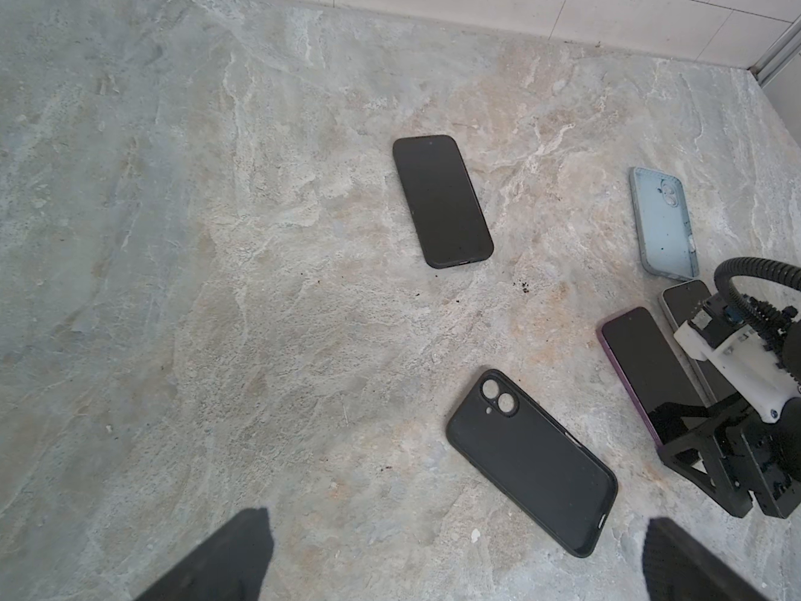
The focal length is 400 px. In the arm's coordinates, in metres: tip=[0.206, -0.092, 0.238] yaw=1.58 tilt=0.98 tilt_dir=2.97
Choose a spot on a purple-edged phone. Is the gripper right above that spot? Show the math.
Purple-edged phone: pixel (645, 370)
Where the gripper would land: (369, 530)
Offset right in the picture ~ 0.261 m
Offset up in the picture ~ 0.130 m
Picture right, in the arm's axes = (cos(yaw), sin(yaw)) = (cos(1.58), sin(1.58)) = (-0.009, 1.000)
Picture up, in the arm's axes = (-sin(yaw), cos(yaw)) = (-1.000, -0.009)
Move = offset right * picture right + offset up * picture up = 0.261 * (-0.009, 1.000) + 0.130 * (-1.000, -0.009) = (-0.132, 0.260) m
Goal = tip + move = (0.206, -0.092) + (-0.132, 0.260) = (0.074, 0.168) m
Length of the move = sqrt((-0.132)**2 + 0.260**2) = 0.292 m
Lined up (within 0.02 m)? 0.292 >= 0.02, so no
